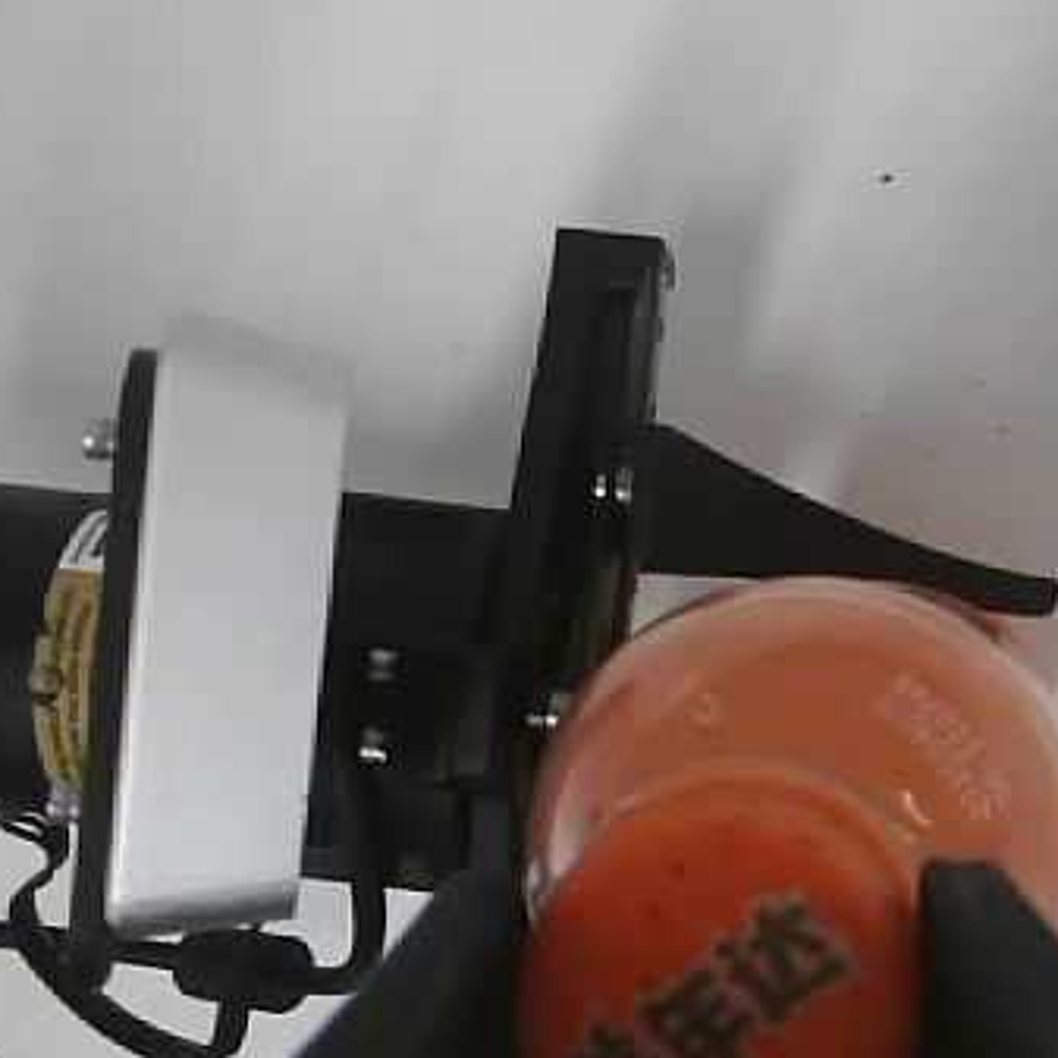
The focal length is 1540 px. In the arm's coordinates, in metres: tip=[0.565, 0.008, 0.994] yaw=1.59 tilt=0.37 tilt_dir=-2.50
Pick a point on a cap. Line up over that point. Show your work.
Cap: pixel (720, 1034)
Where the gripper would land: (727, 983)
Gap right in the image ≈ 0.001 m
Gap up in the image ≈ 0.001 m
Image right, in the arm's axes = (cos(yaw), sin(yaw)) = (cos(1.59), sin(1.59)) = (-0.019, 1.000)
Image up, in the arm's axes = (-sin(yaw), cos(yaw)) = (-1.000, -0.019)
Move = gap right · image right + gap up · image up = 0.001 · (-0.019, 1.000) + 0.001 · (-1.000, -0.019) = (-0.001, 0.001) m
Goal = tip + move = (0.565, 0.008) + (-0.001, 0.001) = (0.564, 0.009) m
Distance to move = √((-0.001)² + 0.001²) = 0.001 m
Lined up already (within 0.02 m)? 0.001 < 0.02, so yes
